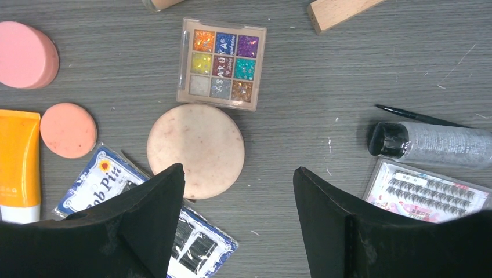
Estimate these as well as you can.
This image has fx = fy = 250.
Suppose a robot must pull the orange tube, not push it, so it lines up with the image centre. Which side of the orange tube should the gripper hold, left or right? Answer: right
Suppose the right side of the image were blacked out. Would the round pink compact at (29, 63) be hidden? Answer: no
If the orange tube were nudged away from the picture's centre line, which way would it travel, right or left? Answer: left
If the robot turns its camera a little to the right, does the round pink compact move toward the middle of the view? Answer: no
